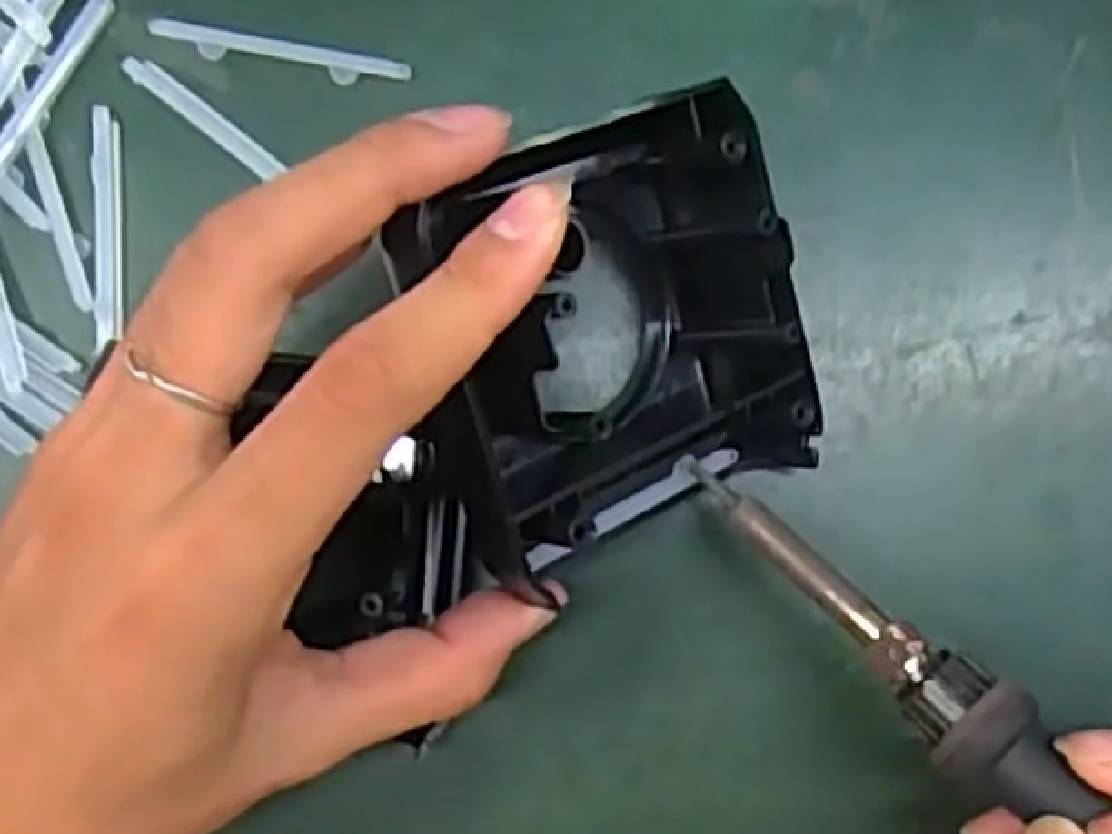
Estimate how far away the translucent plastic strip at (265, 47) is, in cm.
31.1
